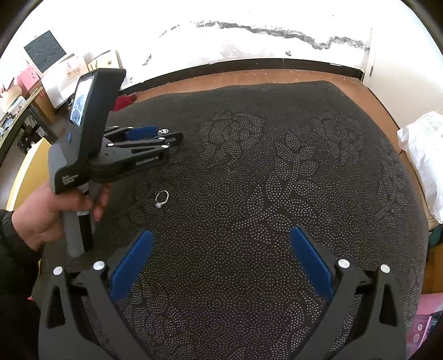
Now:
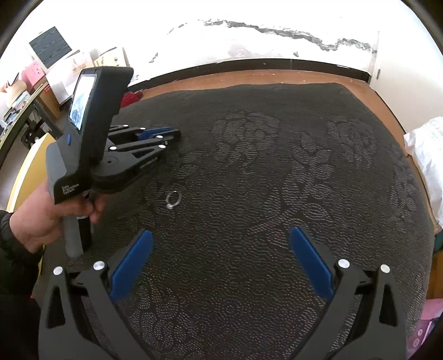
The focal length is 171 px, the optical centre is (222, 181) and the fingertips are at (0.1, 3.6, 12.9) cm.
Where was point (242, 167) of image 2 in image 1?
[226, 166]
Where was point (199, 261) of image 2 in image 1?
[186, 256]
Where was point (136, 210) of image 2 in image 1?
[127, 209]
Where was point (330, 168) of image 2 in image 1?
[314, 164]
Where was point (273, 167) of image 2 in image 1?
[257, 165]
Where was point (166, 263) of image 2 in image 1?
[156, 259]
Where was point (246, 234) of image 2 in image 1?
[230, 230]
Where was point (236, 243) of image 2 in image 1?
[220, 238]
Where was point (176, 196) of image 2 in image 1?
[164, 195]
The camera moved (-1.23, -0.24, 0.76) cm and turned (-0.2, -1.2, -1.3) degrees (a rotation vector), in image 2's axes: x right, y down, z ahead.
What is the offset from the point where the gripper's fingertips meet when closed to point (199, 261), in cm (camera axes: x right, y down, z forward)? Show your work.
Same point in image 1: (186, 256)
Lens distortion: too large to triangulate
Depth ≈ 14.8 cm
Right of the camera ≈ -2.1 cm
Down from the camera ≈ 7.6 cm
Offset = (right, down, depth) − fingertips = (-2.1, 7.6, 14.8) − (0.1, 3.6, 12.9) = (-2.2, 4.0, 1.9) cm
Would the fingertips close on that exact spot? no
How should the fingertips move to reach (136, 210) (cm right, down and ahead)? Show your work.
Same point in image 1: (127, 209)
Lens distortion: too large to triangulate
Depth ≈ 19.0 cm
Right of the camera ≈ -10.7 cm
Down from the camera ≈ 3.5 cm
Offset = (right, down, depth) − fingertips = (-10.7, 3.5, 19.0) − (0.1, 3.6, 12.9) = (-10.8, -0.1, 6.1) cm
Would the fingertips close on that exact spot? no
